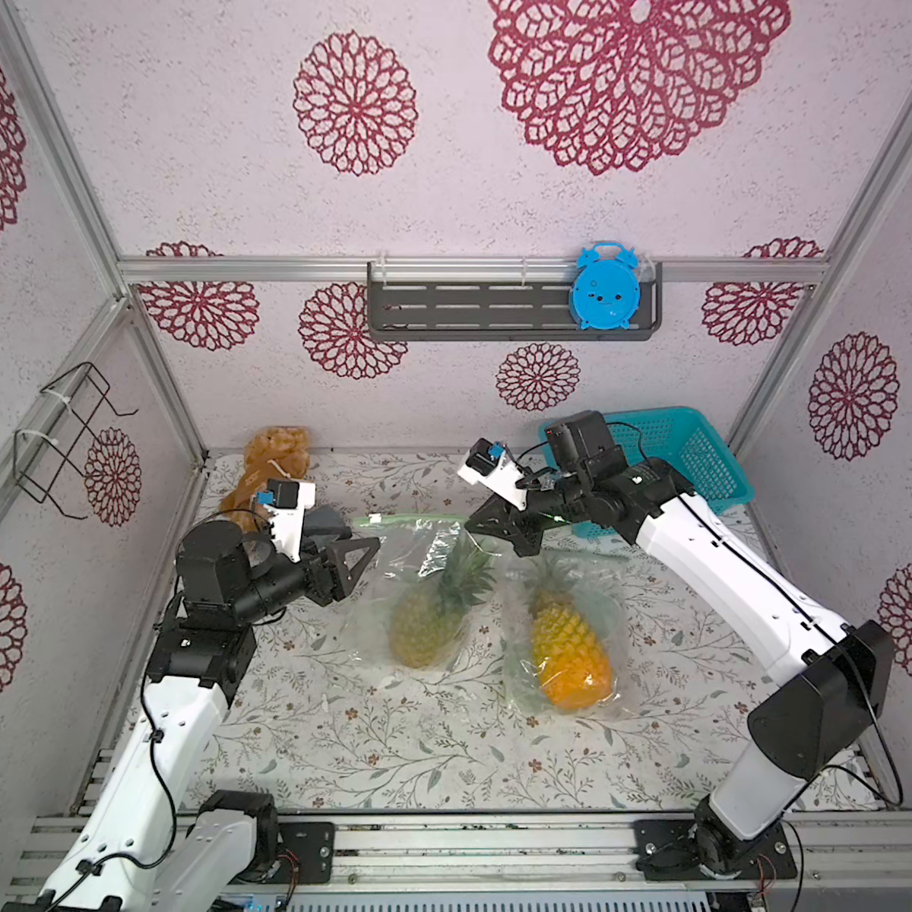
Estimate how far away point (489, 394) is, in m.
1.180
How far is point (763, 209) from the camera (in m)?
0.894
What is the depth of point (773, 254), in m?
0.949
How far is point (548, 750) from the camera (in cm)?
84.2
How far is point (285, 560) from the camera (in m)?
0.642
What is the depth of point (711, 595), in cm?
51.9
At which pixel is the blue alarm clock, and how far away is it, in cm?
(605, 290), 90.2 cm
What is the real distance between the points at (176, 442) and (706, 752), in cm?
115.3
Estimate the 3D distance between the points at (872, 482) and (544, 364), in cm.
58.4
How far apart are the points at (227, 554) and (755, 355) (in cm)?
105.0
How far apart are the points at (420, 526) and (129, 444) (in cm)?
62.7
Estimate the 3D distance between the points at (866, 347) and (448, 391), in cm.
71.5
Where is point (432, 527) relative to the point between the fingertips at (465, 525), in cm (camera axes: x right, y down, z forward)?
-4.4, 0.1, -1.5
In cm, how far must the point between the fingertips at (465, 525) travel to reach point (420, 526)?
6.4
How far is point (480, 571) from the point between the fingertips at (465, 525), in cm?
8.3
